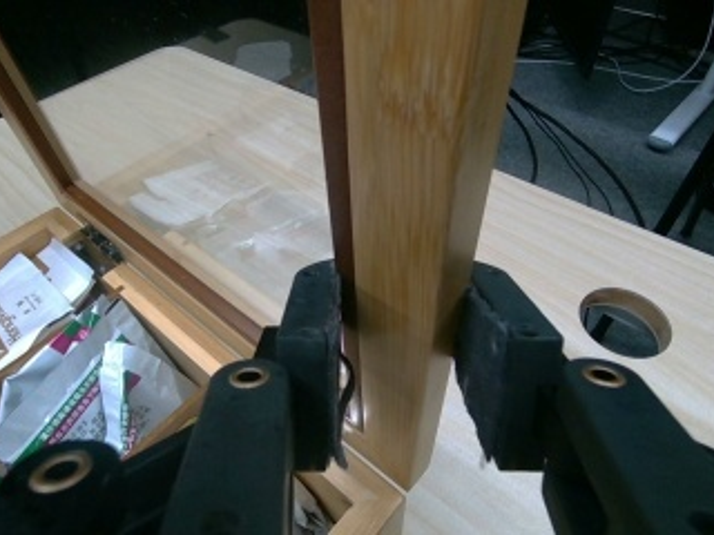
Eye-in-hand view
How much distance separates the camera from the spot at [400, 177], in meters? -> 0.072
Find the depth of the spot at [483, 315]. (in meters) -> 0.082
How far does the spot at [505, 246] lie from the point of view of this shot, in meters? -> 0.327
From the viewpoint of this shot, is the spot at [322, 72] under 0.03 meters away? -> no
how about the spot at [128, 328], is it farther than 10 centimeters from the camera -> yes
